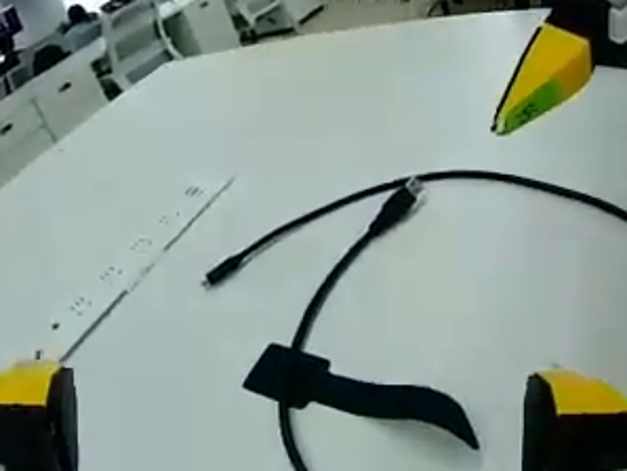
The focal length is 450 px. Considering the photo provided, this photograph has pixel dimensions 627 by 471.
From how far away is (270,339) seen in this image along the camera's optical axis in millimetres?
279

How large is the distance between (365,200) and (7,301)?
0.40m

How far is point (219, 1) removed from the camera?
266.6 cm

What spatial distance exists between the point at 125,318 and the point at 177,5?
2.88 m

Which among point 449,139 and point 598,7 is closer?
point 598,7

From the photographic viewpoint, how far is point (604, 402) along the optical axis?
0.08 m

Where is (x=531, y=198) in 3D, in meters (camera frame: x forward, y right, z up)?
(0.293, 0.157, 0.022)

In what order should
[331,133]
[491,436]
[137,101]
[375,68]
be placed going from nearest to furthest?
1. [491,436]
2. [331,133]
3. [375,68]
4. [137,101]

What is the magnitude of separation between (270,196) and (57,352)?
238 millimetres

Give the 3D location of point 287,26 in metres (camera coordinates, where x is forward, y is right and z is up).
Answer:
(3.573, -0.220, 1.817)

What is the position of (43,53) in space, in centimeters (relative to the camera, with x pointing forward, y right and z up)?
(282.6, -215.1, 136.7)

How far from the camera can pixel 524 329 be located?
0.735ft

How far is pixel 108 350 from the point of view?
31.3cm

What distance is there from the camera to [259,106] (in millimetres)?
587

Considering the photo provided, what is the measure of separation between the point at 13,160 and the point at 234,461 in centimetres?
218.7

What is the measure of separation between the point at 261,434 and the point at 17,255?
44.1 cm

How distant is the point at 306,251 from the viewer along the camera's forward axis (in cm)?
33.5

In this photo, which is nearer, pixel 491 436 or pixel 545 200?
pixel 491 436

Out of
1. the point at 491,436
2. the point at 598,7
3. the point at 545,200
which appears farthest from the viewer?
the point at 545,200

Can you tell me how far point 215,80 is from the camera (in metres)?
0.76

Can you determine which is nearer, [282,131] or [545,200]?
[545,200]

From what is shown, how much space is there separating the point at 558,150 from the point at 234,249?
0.912 ft

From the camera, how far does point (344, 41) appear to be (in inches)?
27.53
